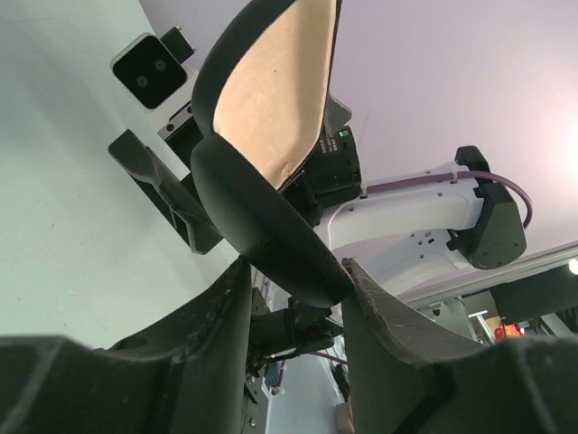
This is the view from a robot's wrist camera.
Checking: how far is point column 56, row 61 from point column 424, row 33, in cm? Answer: 59.5 cm
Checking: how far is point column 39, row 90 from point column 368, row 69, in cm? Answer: 55.3 cm
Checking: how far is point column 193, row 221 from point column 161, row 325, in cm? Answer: 14.1 cm
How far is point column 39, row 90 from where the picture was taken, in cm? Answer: 35.8 cm
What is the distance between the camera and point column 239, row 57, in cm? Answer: 11.5 cm
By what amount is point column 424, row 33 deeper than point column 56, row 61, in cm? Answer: 30.3 cm
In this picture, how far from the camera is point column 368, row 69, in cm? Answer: 72.8 cm
